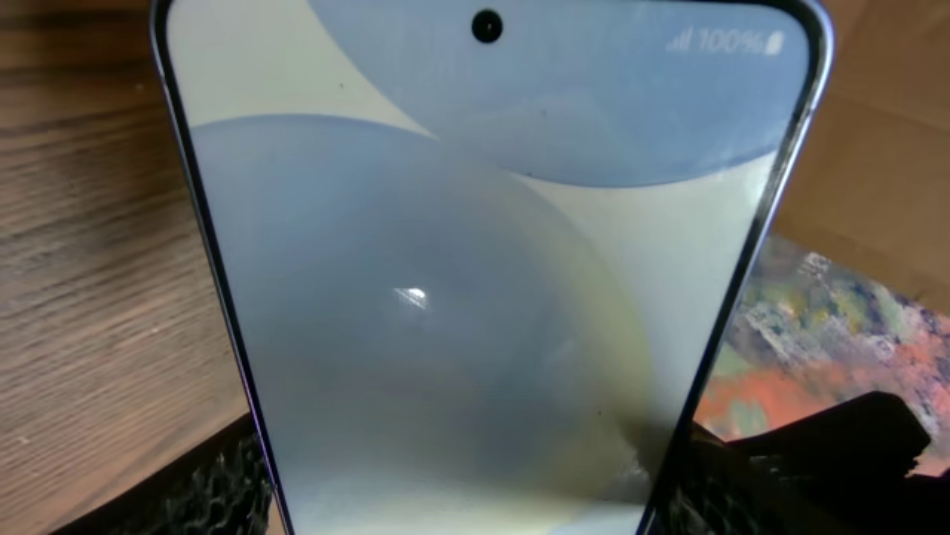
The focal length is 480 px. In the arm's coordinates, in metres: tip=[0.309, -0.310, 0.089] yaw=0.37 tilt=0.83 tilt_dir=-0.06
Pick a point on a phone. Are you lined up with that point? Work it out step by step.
Phone: pixel (486, 170)
Going straight down, the gripper lands at: (471, 439)
Error right in the image: about 0.006 m
Error up in the image: about 0.057 m
Image right, in the arm's axes = (cos(yaw), sin(yaw)) = (cos(0.37), sin(0.37)) = (0.932, 0.362)
Image up, in the arm's axes = (-sin(yaw), cos(yaw)) = (-0.362, 0.932)
Move = error right * image right + error up * image up = 0.006 * (0.932, 0.362) + 0.057 * (-0.362, 0.932) = (-0.015, 0.055) m
New position = tip + move = (0.309, -0.310) + (-0.015, 0.055) = (0.294, -0.255) m
Length of the move = sqrt((-0.015)^2 + 0.055^2) = 0.057 m
Lined up (within 0.02 m)? 0.057 >= 0.02, so no
